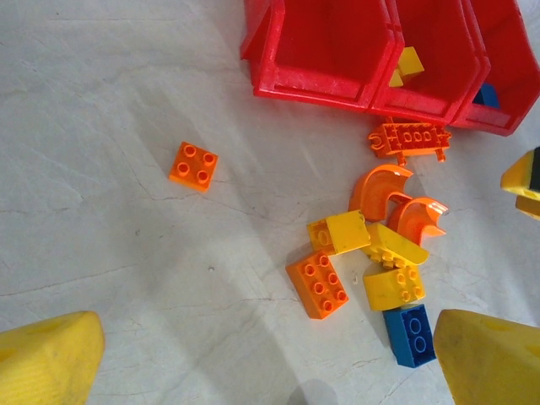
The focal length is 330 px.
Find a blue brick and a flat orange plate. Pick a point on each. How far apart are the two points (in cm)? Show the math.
Blue brick: pixel (412, 335), depth ≈ 29.5 cm
Flat orange plate: pixel (408, 139), depth ≈ 35.5 cm
Difference in the image plane ≈ 18.8 cm
Depth difference = 35.5 - 29.5 = 6.0 cm
Straight-line distance = sqrt(difference in the image plane^2 + depth difference^2) = sqrt(18.8^2 + 6.0^2) = 19.7 cm
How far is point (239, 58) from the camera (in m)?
0.316
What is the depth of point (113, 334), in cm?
21.7
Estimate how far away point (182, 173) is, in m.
0.251
